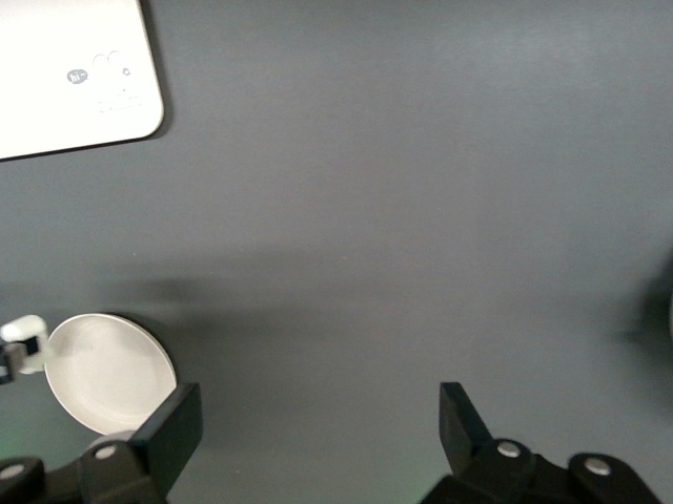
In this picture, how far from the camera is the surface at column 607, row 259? 45.8 centimetres
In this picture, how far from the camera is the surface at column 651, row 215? 43.9 centimetres
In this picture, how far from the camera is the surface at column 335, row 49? 43.6 centimetres
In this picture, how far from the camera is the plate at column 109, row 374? 59.1 centimetres
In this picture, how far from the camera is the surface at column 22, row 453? 67.0 centimetres
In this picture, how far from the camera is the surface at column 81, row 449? 65.0 centimetres
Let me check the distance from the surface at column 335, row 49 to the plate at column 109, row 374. 54.1 centimetres
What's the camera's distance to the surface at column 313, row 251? 50.3 centimetres
